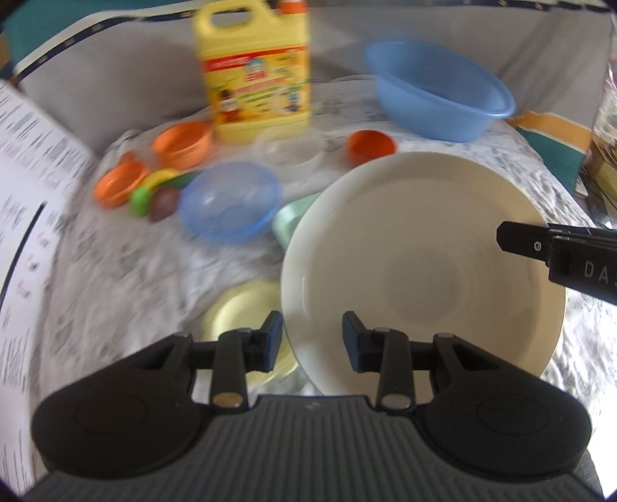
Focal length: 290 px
Assess if the spot at pixel (526,412) is at a larger distance from the camera than the yellow detergent jug @ (255,73). Write 1 for yes and 0 for no.
=> 0
Range to the pale yellow plate @ (242,317) (cm)?
=> 25.1 centimetres
The orange cup @ (370,147) nearer to the lens than the large cream plate @ (424,262)? Write 1 for yes and 0 for no.
=> 0
Verify: the big blue basin @ (440,88) has smaller depth from the camera than the spot at pixel (471,280). Write 1 for yes and 0 for no.
=> 0
Is the spot at pixel (77,209) nearer than 62 centimetres to the camera or not? Write 1 for yes and 0 for no.
=> 1
